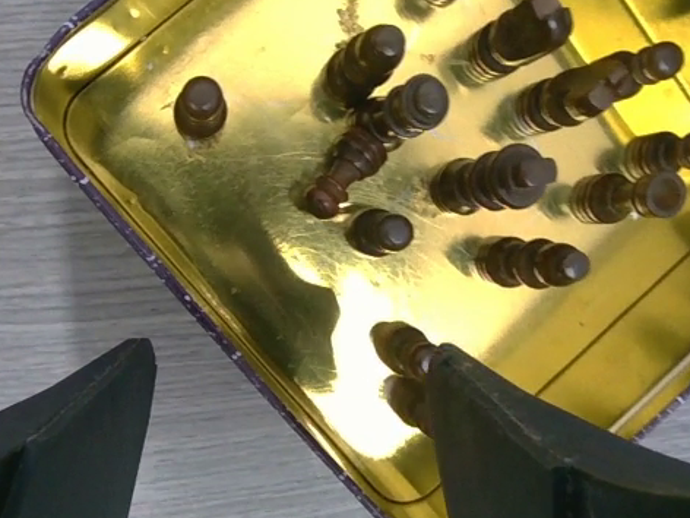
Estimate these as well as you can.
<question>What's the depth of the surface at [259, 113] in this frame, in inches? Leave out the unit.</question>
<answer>7.8</answer>
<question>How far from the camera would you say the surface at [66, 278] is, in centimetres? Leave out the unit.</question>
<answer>18.7</answer>
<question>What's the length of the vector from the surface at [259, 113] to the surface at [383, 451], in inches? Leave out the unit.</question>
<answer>4.7</answer>
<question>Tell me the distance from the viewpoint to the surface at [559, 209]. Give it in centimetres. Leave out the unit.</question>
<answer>22.2</answer>
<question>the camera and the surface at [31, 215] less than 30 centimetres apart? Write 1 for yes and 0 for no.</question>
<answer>1</answer>
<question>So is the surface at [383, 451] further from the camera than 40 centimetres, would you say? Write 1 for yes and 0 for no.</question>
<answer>0</answer>
